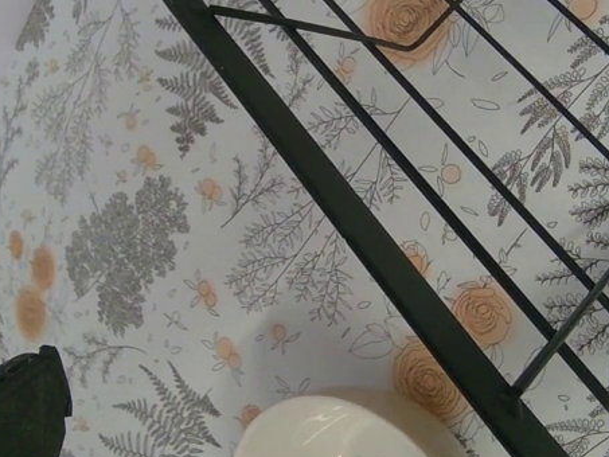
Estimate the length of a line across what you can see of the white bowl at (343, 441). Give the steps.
Real span ~ 9.4 cm
Edges: (239, 441), (457, 441)
Span in pixels = 457 - 239 = 218 px
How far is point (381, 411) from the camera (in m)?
0.224
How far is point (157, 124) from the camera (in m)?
0.369
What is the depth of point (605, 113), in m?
0.233
